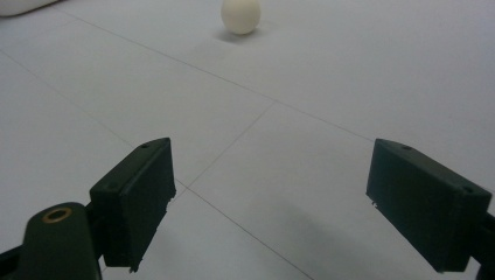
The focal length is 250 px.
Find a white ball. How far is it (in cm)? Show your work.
Position in the image: (248, 13)
Opposite edges: (222, 17), (259, 17)
Size in the image = 259 − 222 = 37 px
Real size ≈ 3.6 cm
Distance from the camera = focal length × real size ÷ size in the image = 250 × 3.6 ÷ 37 = 24.3 cm
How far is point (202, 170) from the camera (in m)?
0.154
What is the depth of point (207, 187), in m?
0.146
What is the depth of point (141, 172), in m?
0.073
